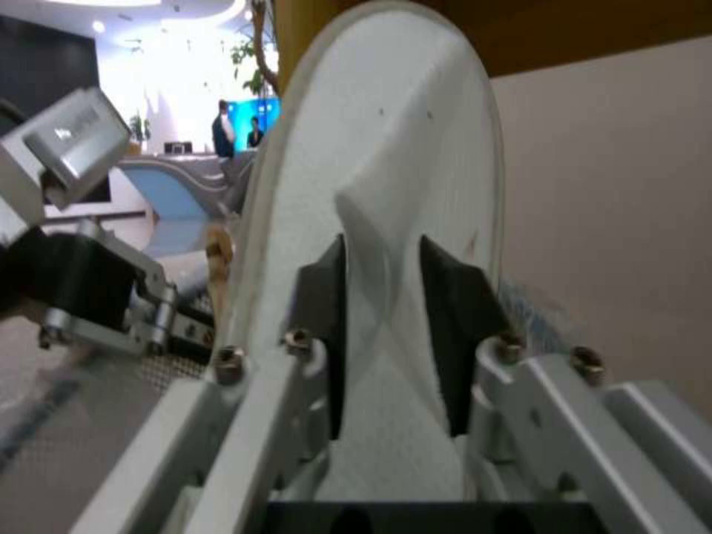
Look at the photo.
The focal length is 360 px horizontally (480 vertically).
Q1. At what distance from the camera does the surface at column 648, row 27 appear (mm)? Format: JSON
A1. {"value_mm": 469}

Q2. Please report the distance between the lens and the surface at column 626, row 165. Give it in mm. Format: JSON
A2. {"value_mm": 707}

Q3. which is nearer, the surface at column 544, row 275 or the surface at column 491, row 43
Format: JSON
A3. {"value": "surface at column 491, row 43"}

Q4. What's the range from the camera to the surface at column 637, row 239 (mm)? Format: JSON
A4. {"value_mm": 710}

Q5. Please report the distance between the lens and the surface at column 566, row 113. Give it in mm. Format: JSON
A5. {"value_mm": 758}

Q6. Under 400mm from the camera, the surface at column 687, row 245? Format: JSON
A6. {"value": false}

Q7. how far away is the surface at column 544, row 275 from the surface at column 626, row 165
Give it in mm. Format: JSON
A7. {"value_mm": 227}

